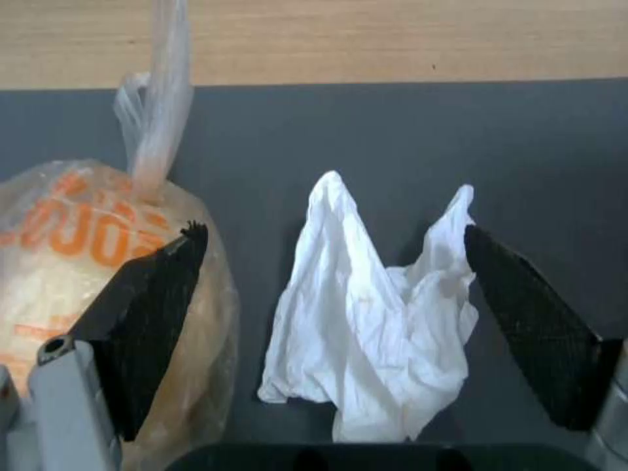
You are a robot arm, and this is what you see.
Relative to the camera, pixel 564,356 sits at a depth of 7.9cm.
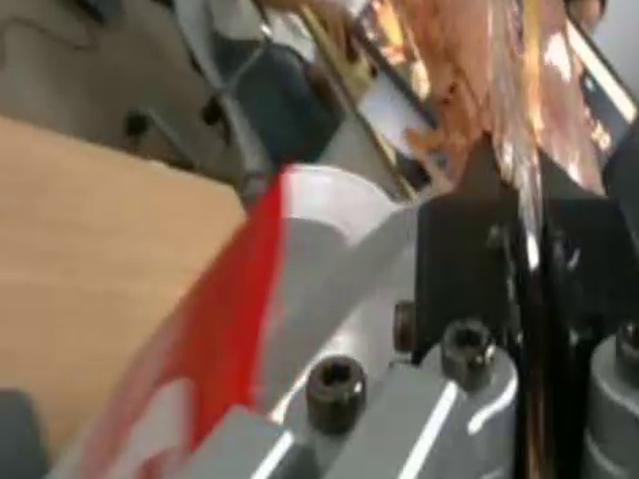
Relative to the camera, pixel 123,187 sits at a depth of 77.7cm.
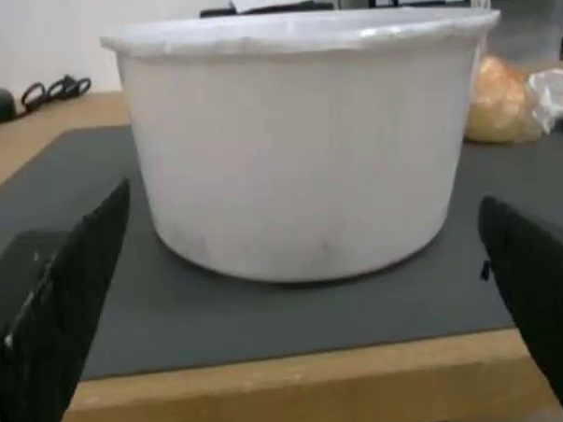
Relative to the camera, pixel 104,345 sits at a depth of 19.7cm.
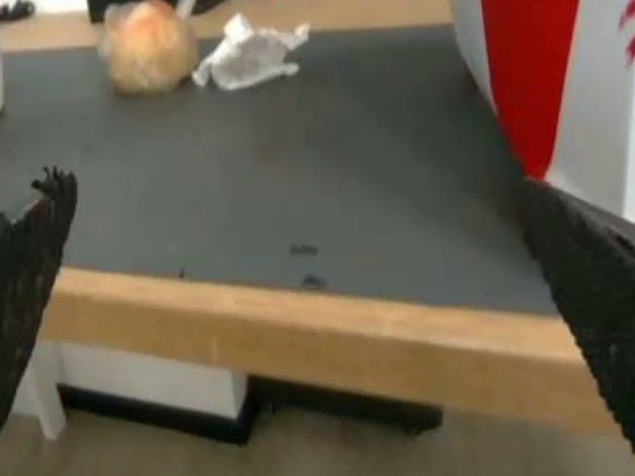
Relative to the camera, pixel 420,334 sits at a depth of 20.6cm.
